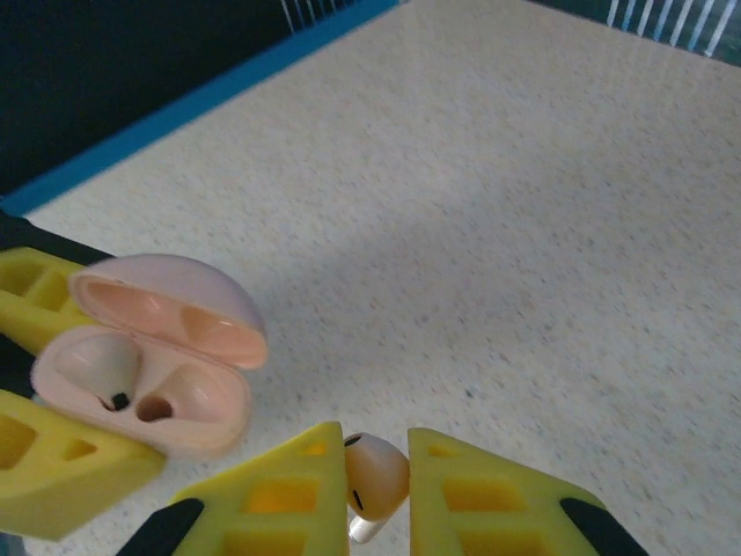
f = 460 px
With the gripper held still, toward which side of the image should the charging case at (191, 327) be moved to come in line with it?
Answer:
right
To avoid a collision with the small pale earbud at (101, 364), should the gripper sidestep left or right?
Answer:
right
